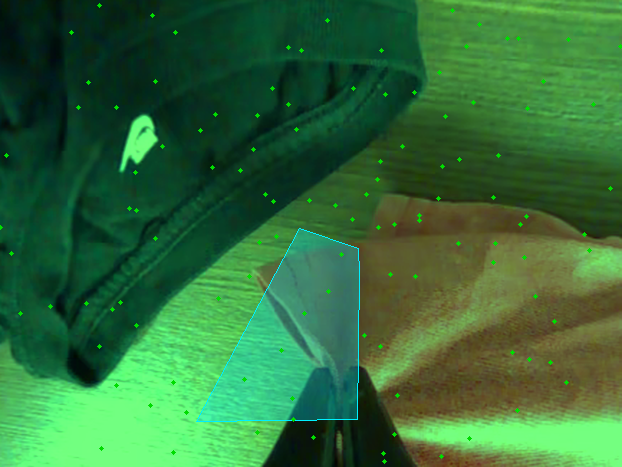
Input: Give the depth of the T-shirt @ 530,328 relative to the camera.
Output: roughly 5.5 inches
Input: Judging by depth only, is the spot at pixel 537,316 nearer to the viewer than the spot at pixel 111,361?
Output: yes
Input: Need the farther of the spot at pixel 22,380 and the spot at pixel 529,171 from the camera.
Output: the spot at pixel 22,380
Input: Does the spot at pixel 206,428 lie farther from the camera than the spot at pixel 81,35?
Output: yes
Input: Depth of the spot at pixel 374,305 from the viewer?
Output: roughly 5.4 inches
